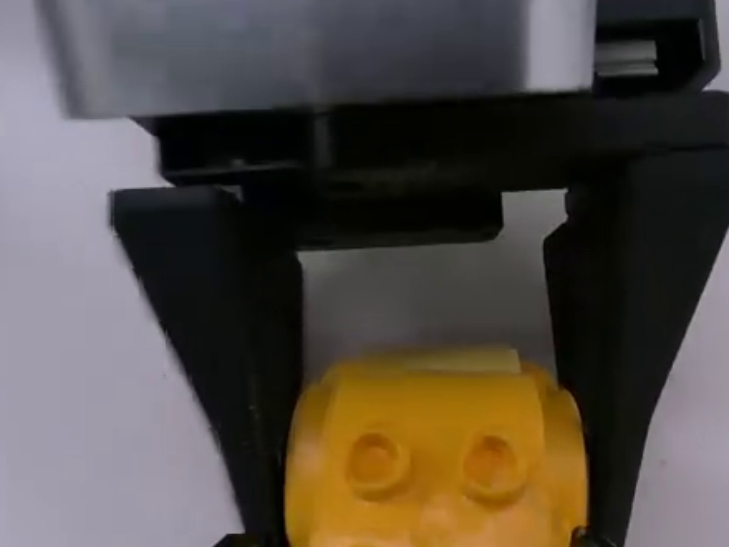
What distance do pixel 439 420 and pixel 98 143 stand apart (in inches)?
6.99

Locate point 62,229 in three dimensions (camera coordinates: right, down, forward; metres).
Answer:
(-0.090, -0.013, 0.202)

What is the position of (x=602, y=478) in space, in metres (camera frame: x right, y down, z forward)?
(0.043, 0.037, 0.112)

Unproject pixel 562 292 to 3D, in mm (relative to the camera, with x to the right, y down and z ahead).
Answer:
(40, 4, 128)

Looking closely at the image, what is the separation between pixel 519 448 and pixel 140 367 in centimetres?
11.4

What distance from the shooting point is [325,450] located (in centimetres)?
9.2

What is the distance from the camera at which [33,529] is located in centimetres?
14.5

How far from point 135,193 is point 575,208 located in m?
0.075

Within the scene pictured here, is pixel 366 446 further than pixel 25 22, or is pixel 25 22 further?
pixel 25 22

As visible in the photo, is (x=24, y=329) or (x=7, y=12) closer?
(x=24, y=329)

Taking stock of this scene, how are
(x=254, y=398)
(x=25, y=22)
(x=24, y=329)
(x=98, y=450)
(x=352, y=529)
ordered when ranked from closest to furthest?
(x=352, y=529), (x=254, y=398), (x=98, y=450), (x=24, y=329), (x=25, y=22)

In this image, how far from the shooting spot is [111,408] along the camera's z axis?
162 millimetres

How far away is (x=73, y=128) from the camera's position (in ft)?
0.754

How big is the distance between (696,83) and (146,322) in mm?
141

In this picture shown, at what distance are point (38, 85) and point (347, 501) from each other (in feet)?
0.724

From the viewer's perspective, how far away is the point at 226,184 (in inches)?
4.17

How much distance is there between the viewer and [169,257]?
10.2cm

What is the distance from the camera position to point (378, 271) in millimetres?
181

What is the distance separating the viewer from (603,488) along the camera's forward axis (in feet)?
0.368

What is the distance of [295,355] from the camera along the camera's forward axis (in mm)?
137

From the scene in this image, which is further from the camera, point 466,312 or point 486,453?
point 466,312

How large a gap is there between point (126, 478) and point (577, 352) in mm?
105

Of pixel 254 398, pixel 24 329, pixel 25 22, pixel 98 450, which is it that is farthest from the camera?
pixel 25 22
